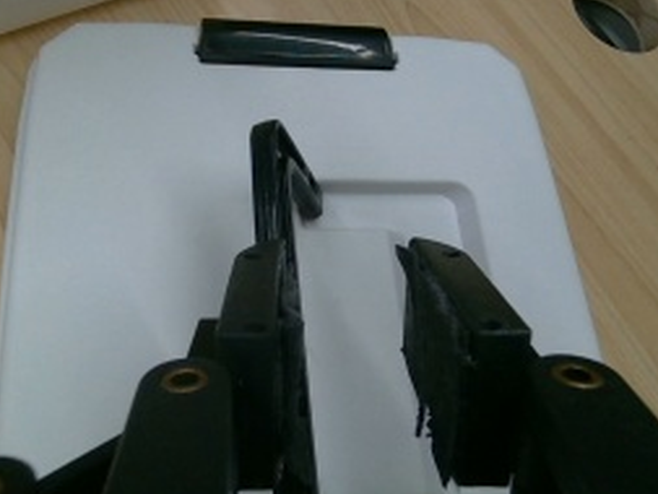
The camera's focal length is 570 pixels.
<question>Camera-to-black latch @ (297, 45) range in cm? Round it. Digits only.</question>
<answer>20</answer>
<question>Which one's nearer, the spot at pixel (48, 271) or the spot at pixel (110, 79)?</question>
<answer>spot at pixel (48, 271)</answer>
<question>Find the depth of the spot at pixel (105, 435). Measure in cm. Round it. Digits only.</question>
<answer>14</answer>
